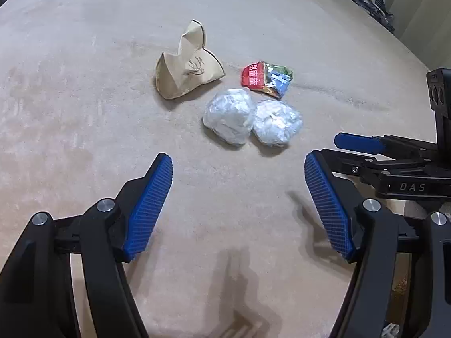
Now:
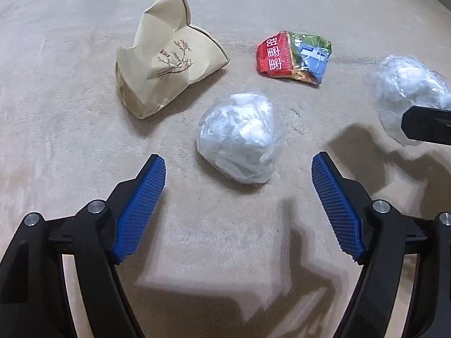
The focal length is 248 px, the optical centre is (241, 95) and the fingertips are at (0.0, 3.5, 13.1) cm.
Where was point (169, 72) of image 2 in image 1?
[193, 73]
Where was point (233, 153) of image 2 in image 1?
[230, 120]
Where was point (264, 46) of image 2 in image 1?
[247, 69]
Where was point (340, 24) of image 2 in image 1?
[306, 61]
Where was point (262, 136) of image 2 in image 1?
[247, 108]
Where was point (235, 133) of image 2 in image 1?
[232, 107]
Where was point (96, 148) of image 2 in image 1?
[137, 113]
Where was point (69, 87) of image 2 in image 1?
[118, 72]
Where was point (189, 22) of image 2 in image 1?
[203, 46]
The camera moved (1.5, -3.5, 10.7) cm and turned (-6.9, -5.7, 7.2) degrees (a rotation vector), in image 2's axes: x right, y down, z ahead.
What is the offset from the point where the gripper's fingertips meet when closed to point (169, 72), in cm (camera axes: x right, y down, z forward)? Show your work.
Match in image 1: (193, 73)
Lens distortion: small
Corrected for the turn = (193, 73) rotated by (6.9, 5.7, -7.2) degrees = (213, 48)
Shift in x = 213 - 169 = 44 px
Pixels from centre = 213 - 241 = -28 px
Depth = (focal length · move right - pixels from centre · move ahead) / shift = (248 · 1.5 - (-28) · 10.7) / 44 = (372 - (-299.6)) / 44 = 671.6 / 44 = 15.3 cm
Right of the camera = (x - centre x) · depth / focal length = (169 - 241) · 15.3 / 248 = -4.4 cm
Down from the camera = (y - centre y) · depth / focal length = (72 - 95) · 15.3 / 248 = -1.4 cm
Offset = (right, down, depth) - fingertips = (-4.4, -1.4, 15.3) - (0.0, 3.5, 13.1) = (-4.4, -4.9, 2.2) cm
Between the fingers? no
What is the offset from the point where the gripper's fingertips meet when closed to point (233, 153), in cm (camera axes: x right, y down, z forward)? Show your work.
Match in image 1: (230, 120)
Lens distortion: small
Corrected for the turn = (230, 120) rotated by (6.9, 5.7, -7.2) degrees = (256, 90)
Shift in y = 90 - 153 = -63 px
Pixels from centre = 90 - 95 = -5 px
Depth = (focal length · move down - pixels from centre · move ahead) / shift = (248 · (-3.5) - (-5) · 10.7) / (-63) = (-868 - (-53.5)) / (-63) = -814.5 / (-63) = 12.9 cm
Right of the camera = (x - centre x) · depth / focal length = (233 - 241) · 12.9 / 248 = -0.4 cm
Down from the camera = (y - centre y) · depth / focal length = (153 - 95) · 12.9 / 248 = 3.0 cm
Offset = (right, down, depth) - fingertips = (-0.4, 3.0, 12.9) - (0.0, 3.5, 13.1) = (-0.4, -0.5, -0.2) cm
Between the fingers? yes
